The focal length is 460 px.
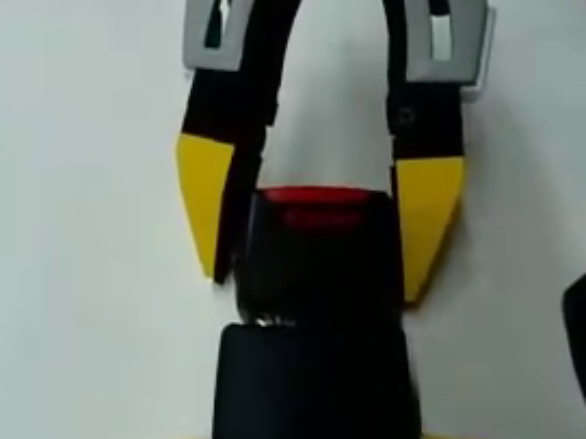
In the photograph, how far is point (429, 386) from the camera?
134mm

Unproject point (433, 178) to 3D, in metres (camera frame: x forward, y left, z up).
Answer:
(0.131, -0.042, 0.012)

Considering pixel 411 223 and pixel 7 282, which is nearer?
pixel 411 223

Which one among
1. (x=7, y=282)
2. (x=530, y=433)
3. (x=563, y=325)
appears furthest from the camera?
(x=7, y=282)

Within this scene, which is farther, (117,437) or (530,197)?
(530,197)

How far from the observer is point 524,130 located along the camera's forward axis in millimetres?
207

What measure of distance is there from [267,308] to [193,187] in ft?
0.154

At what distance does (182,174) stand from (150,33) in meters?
0.184

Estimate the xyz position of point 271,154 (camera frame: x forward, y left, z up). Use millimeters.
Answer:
(200, 10, 29)

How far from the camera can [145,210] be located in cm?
18.3

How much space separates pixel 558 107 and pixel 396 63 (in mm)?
144

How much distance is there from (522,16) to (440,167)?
0.249 metres

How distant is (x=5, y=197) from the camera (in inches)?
7.61

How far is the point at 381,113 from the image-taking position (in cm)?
21.6

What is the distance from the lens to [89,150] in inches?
8.24

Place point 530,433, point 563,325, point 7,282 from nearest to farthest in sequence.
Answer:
1. point 530,433
2. point 563,325
3. point 7,282

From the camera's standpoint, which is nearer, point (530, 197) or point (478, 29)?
point (478, 29)

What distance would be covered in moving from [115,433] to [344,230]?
3.84 inches

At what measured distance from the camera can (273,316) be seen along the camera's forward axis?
5.21 inches

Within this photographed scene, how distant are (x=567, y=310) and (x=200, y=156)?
0.138 meters

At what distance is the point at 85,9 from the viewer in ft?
1.063

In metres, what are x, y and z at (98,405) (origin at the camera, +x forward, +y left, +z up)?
(0.133, 0.065, -0.061)

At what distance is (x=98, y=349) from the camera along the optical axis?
0.145m
